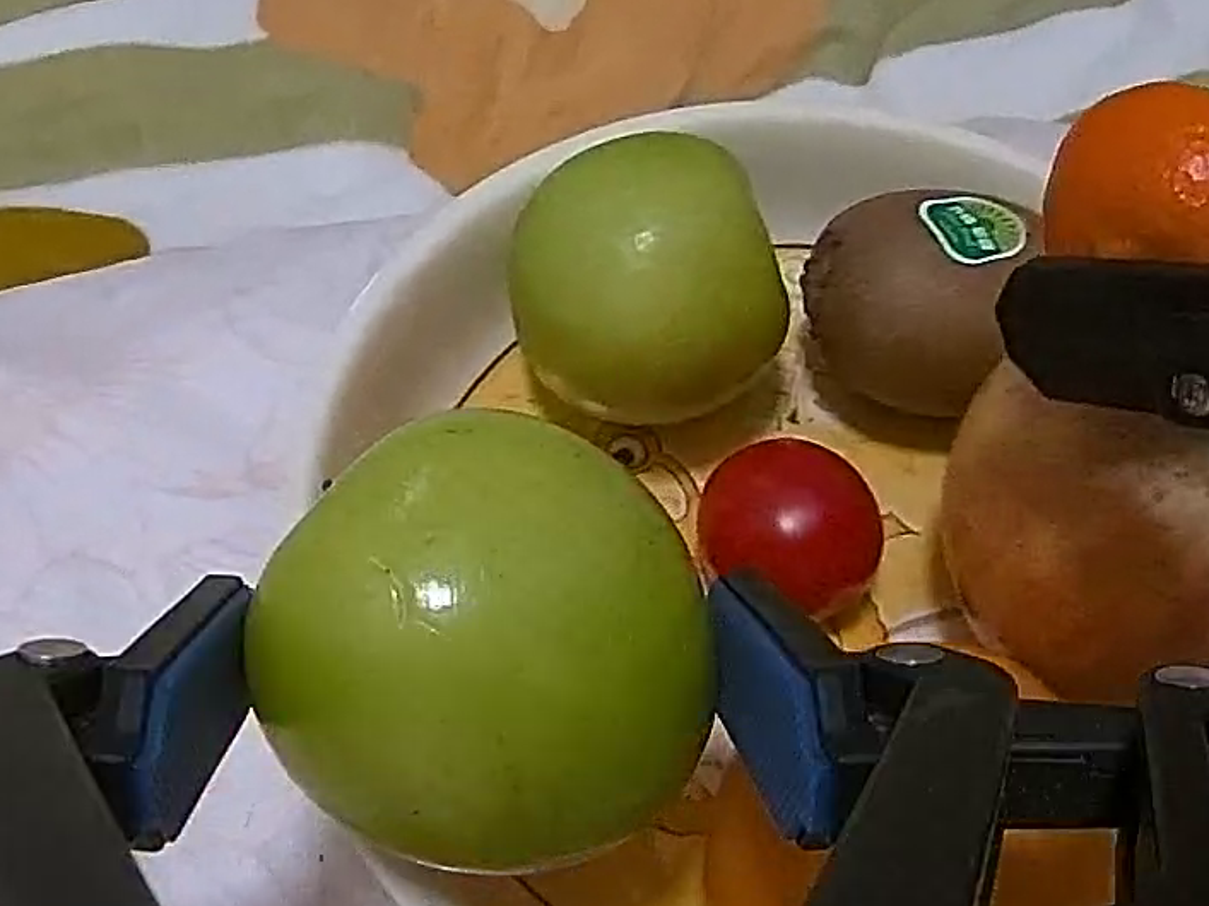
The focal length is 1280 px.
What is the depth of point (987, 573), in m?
0.185
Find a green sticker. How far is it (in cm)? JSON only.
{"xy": [975, 231], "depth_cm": 22.9}
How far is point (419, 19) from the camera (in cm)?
61.1
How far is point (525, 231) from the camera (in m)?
0.230
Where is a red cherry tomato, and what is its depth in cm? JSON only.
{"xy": [787, 522], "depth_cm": 20.7}
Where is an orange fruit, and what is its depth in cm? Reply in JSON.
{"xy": [753, 876], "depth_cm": 16.0}
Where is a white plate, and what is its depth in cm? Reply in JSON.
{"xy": [371, 322], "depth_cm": 23.0}
